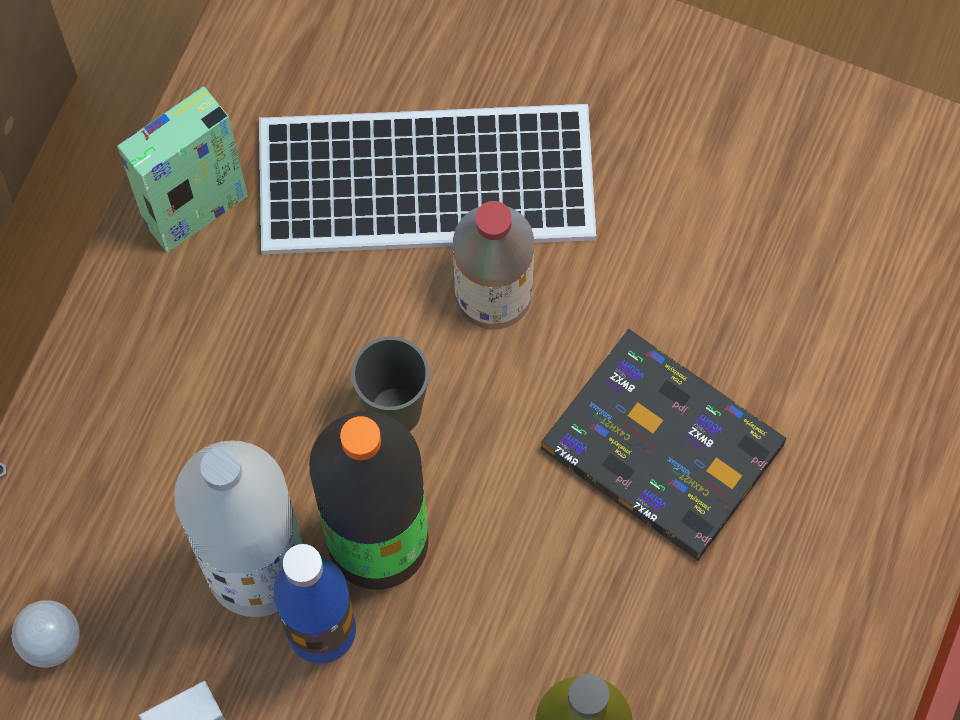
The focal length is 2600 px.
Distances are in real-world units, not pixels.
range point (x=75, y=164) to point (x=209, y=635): 116cm
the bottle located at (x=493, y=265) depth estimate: 219cm
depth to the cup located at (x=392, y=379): 228cm
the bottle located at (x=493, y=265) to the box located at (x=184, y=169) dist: 28cm
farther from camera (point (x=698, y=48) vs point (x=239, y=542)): Point (x=698, y=48)
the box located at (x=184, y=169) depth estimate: 222cm
